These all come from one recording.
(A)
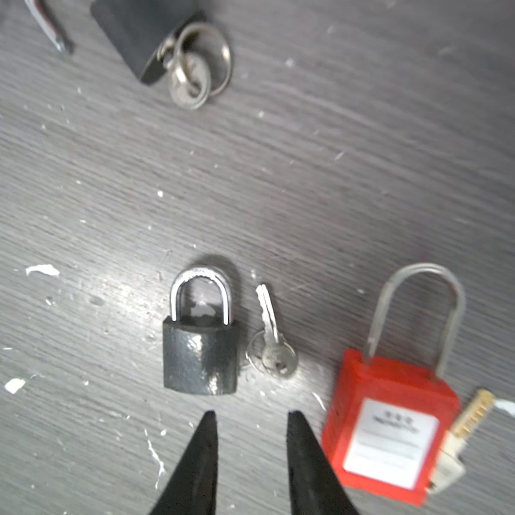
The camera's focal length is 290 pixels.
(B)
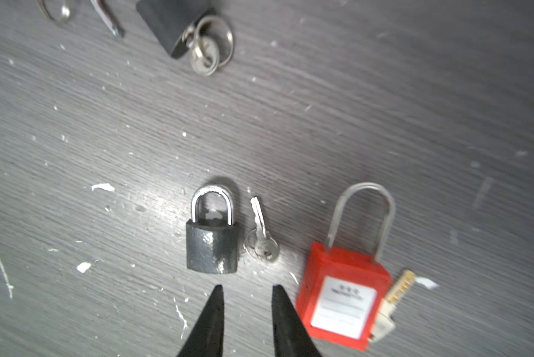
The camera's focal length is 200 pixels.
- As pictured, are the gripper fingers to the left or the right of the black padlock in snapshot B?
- right
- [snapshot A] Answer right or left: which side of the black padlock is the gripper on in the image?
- right
